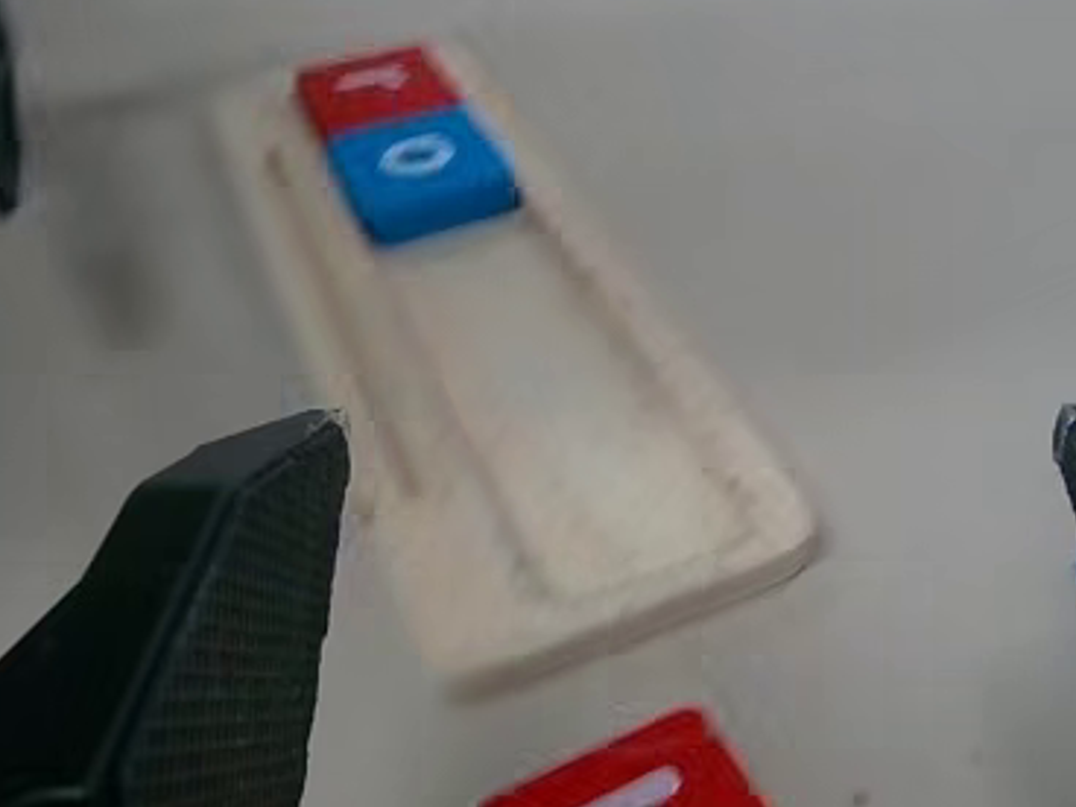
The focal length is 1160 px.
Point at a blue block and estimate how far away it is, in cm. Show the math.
Position in the image: (428, 173)
Edge pixels: (346, 195), (498, 152)
Apparent size = sqrt((498 - 346)^2 + (195 - 152)^2) = 158 px
Actual size ≈ 3.2 cm
Distance = focal length * actual size / apparent size = 1160 * 3.2 / 158 = 23.5 cm
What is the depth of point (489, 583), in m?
0.161
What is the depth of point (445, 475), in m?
0.175
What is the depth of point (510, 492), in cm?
17.5
